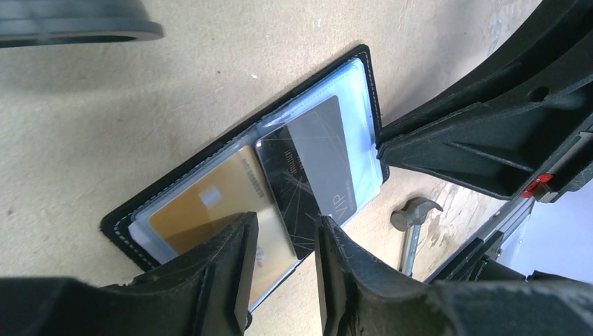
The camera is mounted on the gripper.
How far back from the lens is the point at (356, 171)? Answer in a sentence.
That's 19.3 centimeters.
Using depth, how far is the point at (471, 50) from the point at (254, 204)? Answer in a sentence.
That's roughly 24.0 centimeters.
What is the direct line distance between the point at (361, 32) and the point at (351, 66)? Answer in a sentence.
That's roughly 2.3 centimeters.
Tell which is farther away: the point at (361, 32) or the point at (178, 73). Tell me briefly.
The point at (361, 32), by depth.
